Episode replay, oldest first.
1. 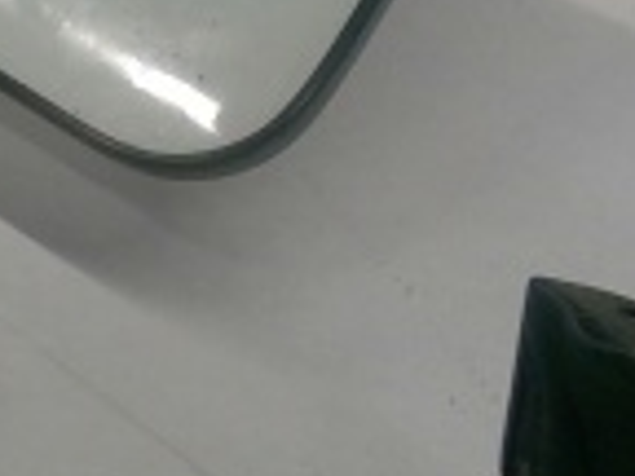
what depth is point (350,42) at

Somewhere near 187 mm.

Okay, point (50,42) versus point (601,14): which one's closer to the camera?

Point (50,42) is nearer the lens.

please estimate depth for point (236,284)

Its depth is about 214 mm.

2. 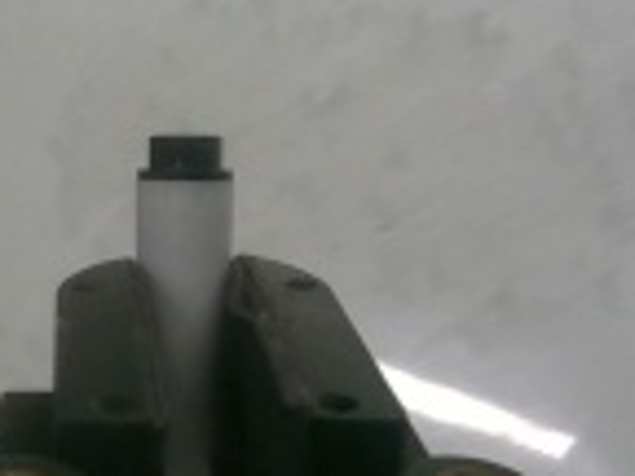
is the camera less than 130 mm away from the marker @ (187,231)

yes

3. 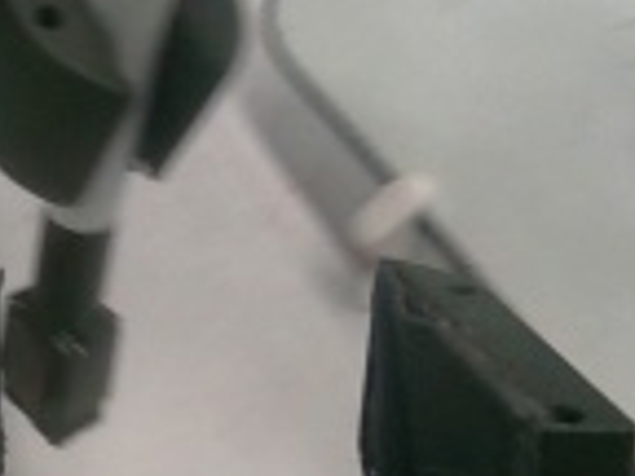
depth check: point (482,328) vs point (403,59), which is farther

My answer is point (403,59).

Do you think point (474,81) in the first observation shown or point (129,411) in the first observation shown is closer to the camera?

It's point (129,411) in the first observation shown.

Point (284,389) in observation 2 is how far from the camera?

80 mm, roughly.

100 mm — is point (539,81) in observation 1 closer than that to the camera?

no

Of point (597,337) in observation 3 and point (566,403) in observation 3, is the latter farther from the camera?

no

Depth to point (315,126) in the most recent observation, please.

Maybe 337 mm.

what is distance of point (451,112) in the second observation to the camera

Point (451,112) in the second observation sits about 232 mm away.

